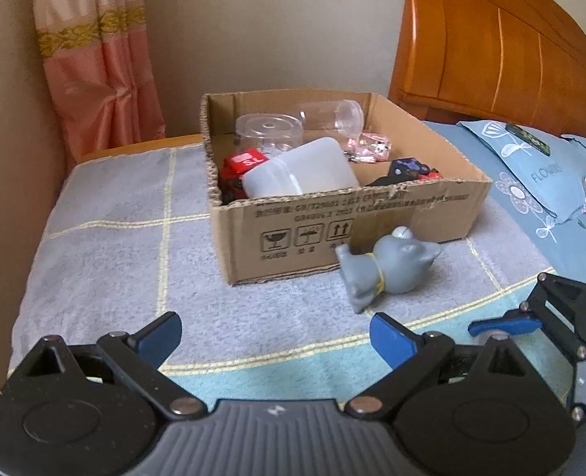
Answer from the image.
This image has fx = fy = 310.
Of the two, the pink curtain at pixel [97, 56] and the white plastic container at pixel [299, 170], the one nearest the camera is the white plastic container.
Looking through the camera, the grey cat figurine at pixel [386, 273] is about 0.211 m away.
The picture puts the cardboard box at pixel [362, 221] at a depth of 0.223 m.
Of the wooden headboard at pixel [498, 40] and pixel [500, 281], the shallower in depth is pixel [500, 281].
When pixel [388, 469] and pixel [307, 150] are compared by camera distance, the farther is pixel [307, 150].
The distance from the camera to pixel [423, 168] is 0.305 m.
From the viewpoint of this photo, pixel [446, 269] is 0.265 m away.
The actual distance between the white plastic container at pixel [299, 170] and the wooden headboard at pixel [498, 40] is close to 1.000 m.
